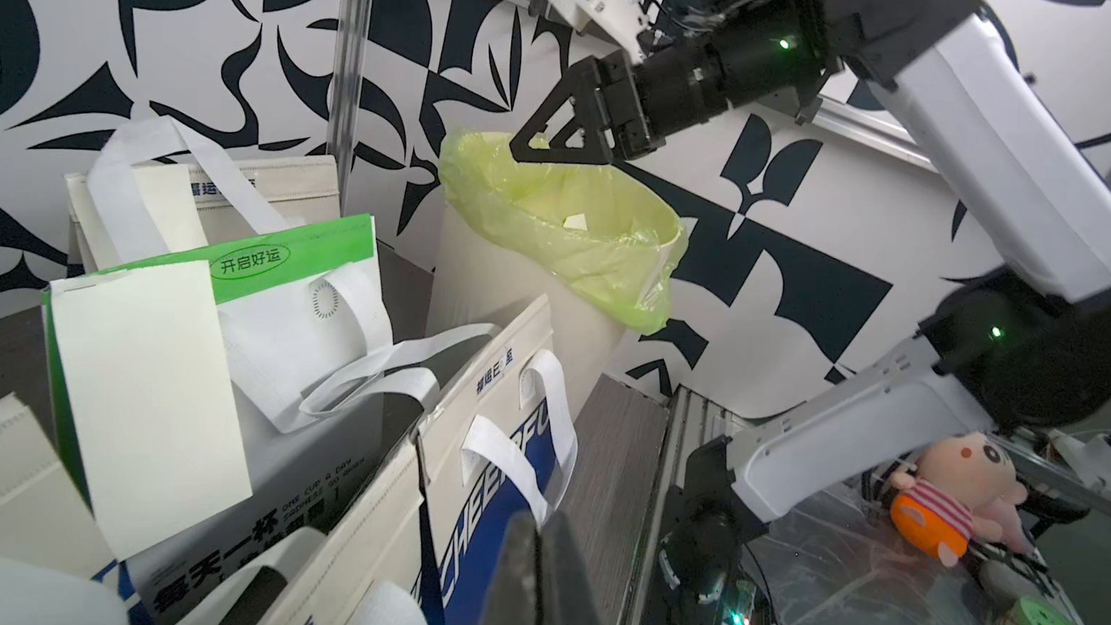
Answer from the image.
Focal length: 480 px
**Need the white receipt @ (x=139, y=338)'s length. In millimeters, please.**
I'd guess 139 mm.

